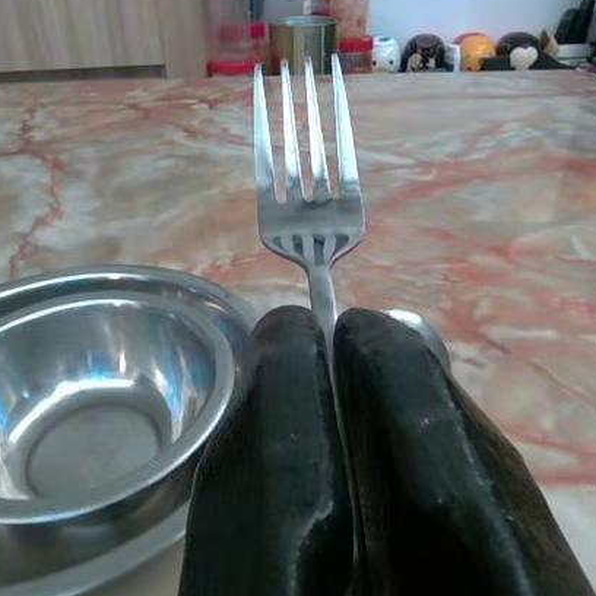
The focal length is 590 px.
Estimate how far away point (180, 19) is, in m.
1.045
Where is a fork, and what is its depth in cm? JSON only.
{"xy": [313, 231], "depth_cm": 13.2}
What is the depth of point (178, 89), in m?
0.819
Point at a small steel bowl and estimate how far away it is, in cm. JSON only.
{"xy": [82, 396], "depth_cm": 26.3}
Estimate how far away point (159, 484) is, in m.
0.184
